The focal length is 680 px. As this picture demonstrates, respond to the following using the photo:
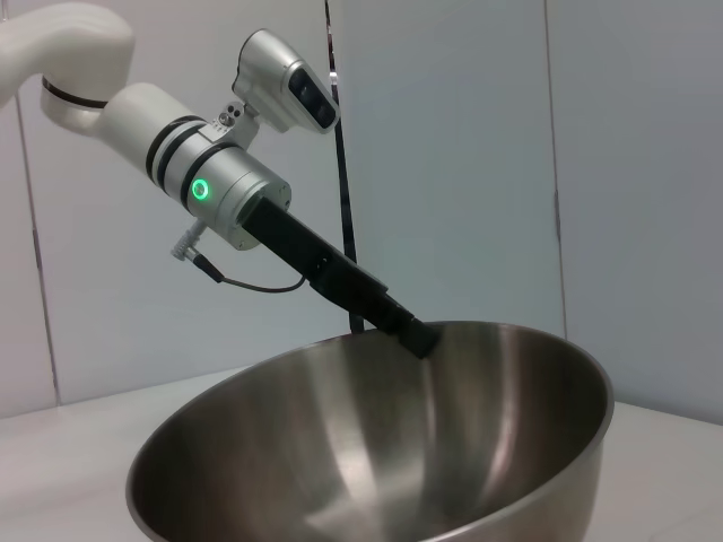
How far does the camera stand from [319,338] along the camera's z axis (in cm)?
100.3

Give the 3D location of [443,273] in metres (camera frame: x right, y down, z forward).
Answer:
(0.093, 0.002, 0.856)

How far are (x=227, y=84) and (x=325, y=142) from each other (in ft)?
0.529

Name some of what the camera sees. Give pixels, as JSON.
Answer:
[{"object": "bowl", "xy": [373, 453]}]

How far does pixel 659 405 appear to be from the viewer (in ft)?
2.075

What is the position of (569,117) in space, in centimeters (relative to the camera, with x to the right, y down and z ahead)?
(19.1, -14.7, 65.6)

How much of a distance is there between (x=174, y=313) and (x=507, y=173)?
45.4 cm

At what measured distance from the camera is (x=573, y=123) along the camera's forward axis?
655mm

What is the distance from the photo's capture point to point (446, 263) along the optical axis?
84.8 cm

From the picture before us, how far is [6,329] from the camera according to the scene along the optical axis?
2.553ft

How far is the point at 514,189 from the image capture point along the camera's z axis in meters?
0.732

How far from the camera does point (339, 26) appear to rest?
960 millimetres

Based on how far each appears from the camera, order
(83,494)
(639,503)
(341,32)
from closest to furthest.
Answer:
(639,503) → (83,494) → (341,32)

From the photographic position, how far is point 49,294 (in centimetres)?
79.9

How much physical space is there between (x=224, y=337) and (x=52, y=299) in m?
0.217

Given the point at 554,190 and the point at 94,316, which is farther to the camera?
the point at 94,316

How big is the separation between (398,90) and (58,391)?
1.805 feet

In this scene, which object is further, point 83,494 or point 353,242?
point 353,242
